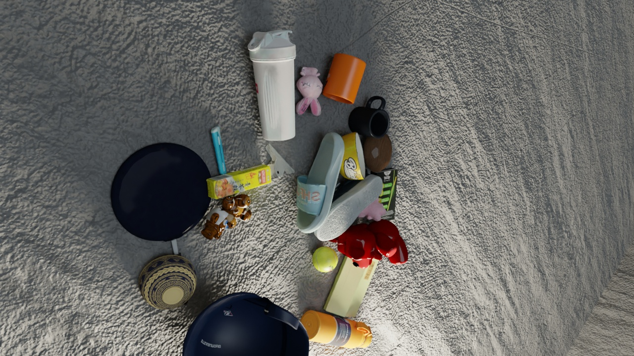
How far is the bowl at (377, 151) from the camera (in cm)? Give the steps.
Opposite edges: (377, 138), (377, 172)
Physical span: about 9.1 cm
Span in the image = 172 - 138 = 34 px
Focal length: about 450 px
Distance from the camera = focal length * physical span / span in the image = 450 * 9.1 / 34 = 120.4 cm
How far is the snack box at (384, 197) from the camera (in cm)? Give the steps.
Opposite edges: (383, 169), (393, 219)
Physical span: about 14.0 cm
Span in the image = sqrt((393 - 383)^2 + (219 - 169)^2) = 51 px
Distance from the camera = focal length * physical span / span in the image = 450 * 14.0 / 51 = 123.5 cm
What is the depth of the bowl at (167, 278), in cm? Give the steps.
Opposite edges: (138, 282), (196, 282)
Physical span: about 11.6 cm
Span in the image = 196 - 138 = 58 px
Distance from the camera = focal length * physical span / span in the image = 450 * 11.6 / 58 = 90.0 cm
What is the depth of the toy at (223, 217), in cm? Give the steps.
Opposite edges: (201, 231), (250, 199)
Physical span: about 12.4 cm
Span in the image = sqrt((250 - 201)^2 + (231 - 199)^2) = 59 px
Distance from the camera = focal length * physical span / span in the image = 450 * 12.4 / 59 = 94.6 cm
